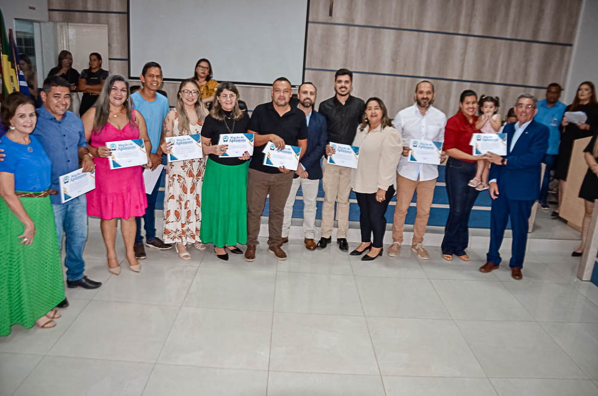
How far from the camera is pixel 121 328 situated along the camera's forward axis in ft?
8.70

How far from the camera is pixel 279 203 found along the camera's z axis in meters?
3.73

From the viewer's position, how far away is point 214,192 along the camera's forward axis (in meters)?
3.52

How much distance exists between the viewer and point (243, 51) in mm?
7203

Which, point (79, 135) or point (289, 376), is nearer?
point (289, 376)

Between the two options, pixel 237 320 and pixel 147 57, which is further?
pixel 147 57

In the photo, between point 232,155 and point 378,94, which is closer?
point 232,155

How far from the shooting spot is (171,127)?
3.44 metres

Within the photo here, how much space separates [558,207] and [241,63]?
529 cm

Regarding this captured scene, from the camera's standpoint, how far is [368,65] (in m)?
7.21

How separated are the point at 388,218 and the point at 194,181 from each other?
210 centimetres

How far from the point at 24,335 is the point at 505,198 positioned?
3735 mm

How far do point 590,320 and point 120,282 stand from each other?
3.57 m

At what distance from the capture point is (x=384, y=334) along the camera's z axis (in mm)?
2764

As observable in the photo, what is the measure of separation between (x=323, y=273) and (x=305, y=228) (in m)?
0.61

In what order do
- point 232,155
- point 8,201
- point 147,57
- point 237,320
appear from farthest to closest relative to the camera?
point 147,57 → point 232,155 → point 237,320 → point 8,201

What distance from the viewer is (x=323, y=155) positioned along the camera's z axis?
3.82m

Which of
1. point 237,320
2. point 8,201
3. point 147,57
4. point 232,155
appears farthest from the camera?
point 147,57

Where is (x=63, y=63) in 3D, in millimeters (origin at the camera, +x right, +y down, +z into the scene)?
(-3591, -2048, 6367)

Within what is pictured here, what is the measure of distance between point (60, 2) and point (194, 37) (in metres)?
2.25

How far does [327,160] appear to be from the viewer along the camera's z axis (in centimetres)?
391

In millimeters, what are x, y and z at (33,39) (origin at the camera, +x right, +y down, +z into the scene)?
(-4404, -2631, 6914)

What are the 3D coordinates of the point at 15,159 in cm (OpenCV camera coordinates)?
(-156, -21, 229)
